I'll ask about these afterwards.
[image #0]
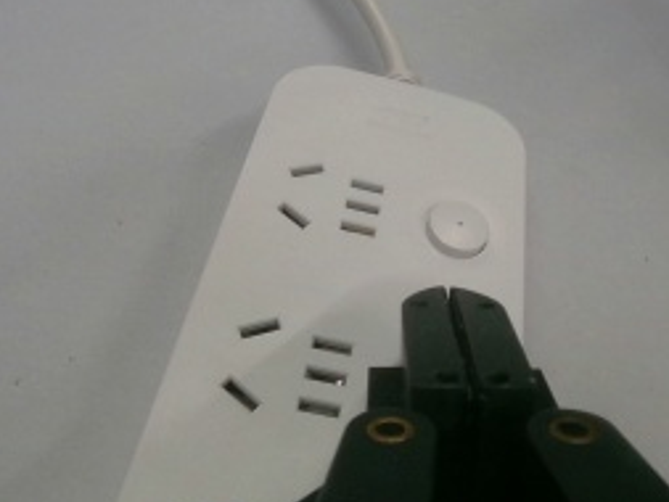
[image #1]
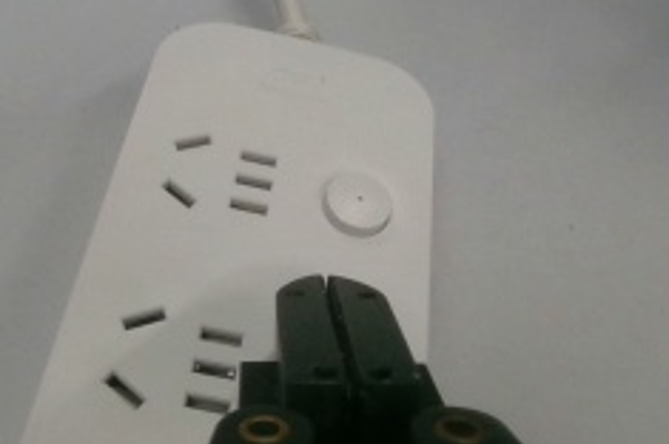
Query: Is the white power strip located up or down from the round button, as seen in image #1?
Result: down
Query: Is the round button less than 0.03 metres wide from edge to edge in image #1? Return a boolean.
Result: True
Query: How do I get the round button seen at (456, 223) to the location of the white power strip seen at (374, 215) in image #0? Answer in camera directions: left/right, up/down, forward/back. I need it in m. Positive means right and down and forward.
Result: (-0.018, -0.002, -0.002)
